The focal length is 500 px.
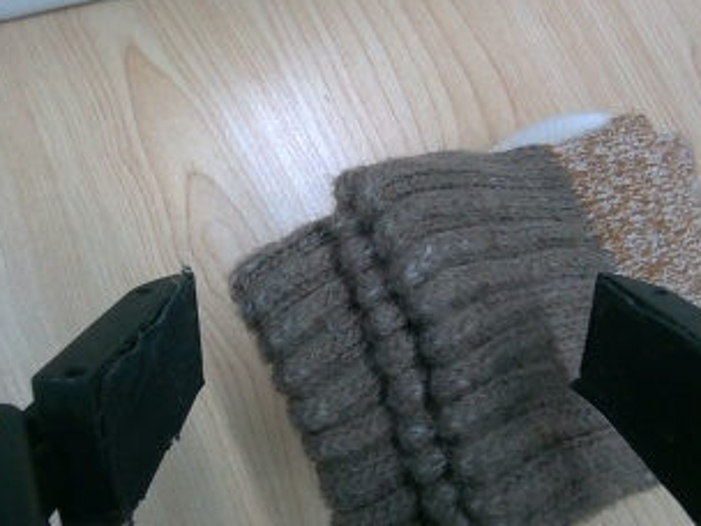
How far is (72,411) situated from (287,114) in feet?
0.498

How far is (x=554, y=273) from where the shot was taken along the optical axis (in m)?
0.116

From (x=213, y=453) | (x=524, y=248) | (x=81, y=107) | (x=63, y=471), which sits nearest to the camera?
(x=63, y=471)

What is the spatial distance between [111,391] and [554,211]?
0.343 ft

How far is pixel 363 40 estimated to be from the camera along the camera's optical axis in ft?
0.674

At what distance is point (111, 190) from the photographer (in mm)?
175

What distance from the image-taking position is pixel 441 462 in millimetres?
94

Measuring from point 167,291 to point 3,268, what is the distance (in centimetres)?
11.4

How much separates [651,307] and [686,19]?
228 millimetres

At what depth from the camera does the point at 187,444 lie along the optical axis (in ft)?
0.522

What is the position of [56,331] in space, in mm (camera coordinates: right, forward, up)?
(-95, 161, -22)

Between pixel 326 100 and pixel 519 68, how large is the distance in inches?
3.38

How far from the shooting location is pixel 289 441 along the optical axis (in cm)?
16.4

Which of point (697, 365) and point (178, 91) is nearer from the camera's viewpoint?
point (697, 365)

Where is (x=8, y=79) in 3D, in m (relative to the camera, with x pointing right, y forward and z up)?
(-0.123, 0.179, 0.066)

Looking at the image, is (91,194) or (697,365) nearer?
(697,365)

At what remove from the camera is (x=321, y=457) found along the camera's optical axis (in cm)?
9.9

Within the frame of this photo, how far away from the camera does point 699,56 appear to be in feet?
0.755

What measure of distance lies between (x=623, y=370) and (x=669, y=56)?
0.210 metres

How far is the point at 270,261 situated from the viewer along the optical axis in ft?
0.353

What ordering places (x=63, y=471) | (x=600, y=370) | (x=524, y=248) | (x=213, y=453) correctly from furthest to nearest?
(x=213, y=453)
(x=524, y=248)
(x=600, y=370)
(x=63, y=471)

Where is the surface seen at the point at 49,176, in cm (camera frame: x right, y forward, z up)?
(-10.4, 17.3, 3.0)

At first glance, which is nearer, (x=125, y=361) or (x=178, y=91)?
(x=125, y=361)
